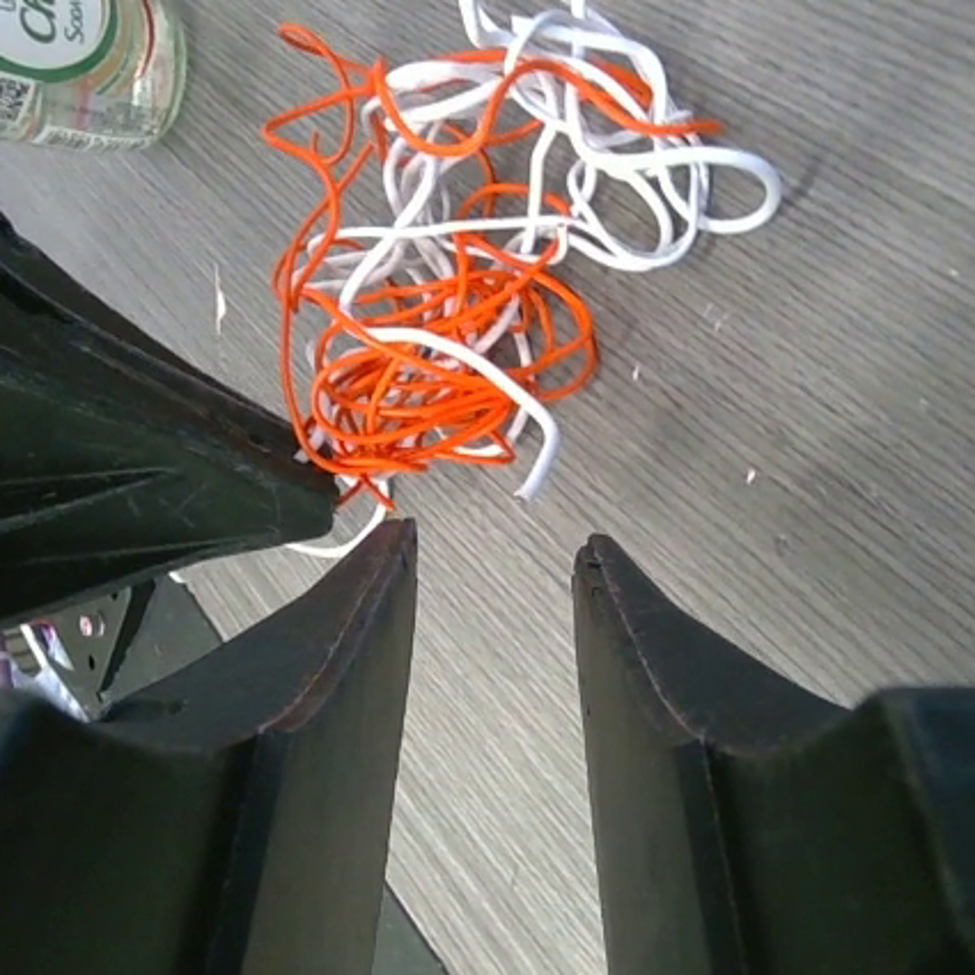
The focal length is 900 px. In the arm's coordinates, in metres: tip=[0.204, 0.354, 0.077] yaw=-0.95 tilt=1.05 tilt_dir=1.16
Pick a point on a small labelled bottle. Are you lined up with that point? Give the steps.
Small labelled bottle: pixel (26, 40)
Spot straight below the gripper: (678, 517)
Offset right in the picture ≈ -0.182 m
Offset up in the picture ≈ 0.130 m
Picture right, in the arm's axes = (cos(yaw), sin(yaw)) = (cos(-0.95), sin(-0.95)) = (0.582, -0.813)
Picture up, in the arm's axes = (-sin(yaw), cos(yaw)) = (0.813, 0.582)
Move = offset right × picture right + offset up × picture up = -0.182 × (0.582, -0.813) + 0.130 × (0.813, 0.582) = (0.000, 0.224) m
Goal = tip + move = (0.204, 0.354) + (0.000, 0.224) = (0.204, 0.578) m
Distance to move = √(0.000² + 0.224²) = 0.224 m
Lined up (within 0.02 m)? 0.224 ≥ 0.02, so no
